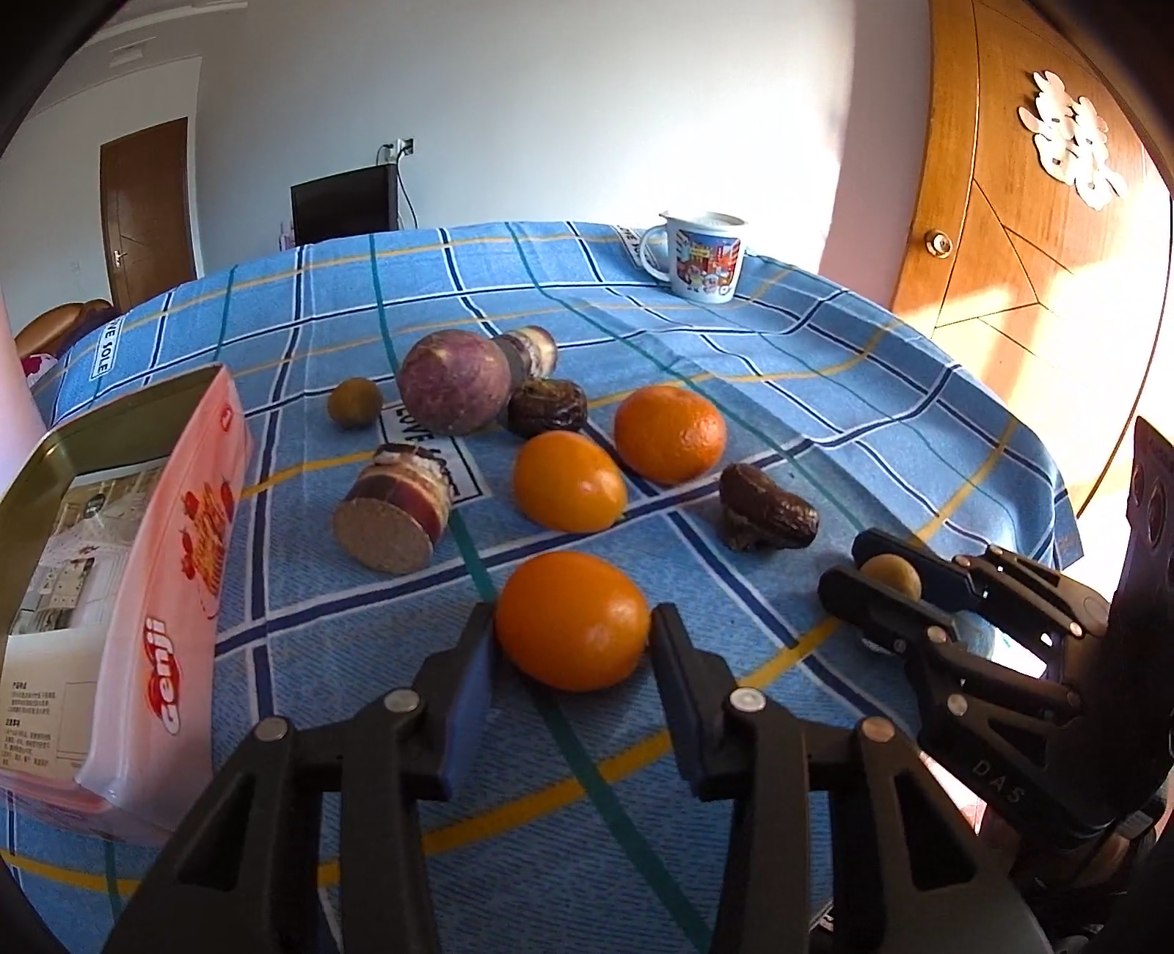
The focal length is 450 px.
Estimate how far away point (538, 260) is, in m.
0.428
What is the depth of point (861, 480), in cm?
20.1
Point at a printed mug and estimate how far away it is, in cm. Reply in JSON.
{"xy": [706, 249], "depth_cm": 39.7}
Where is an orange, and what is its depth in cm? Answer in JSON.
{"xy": [572, 621], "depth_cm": 10.1}
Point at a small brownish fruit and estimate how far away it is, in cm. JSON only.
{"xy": [356, 402], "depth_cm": 19.3}
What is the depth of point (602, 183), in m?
1.052
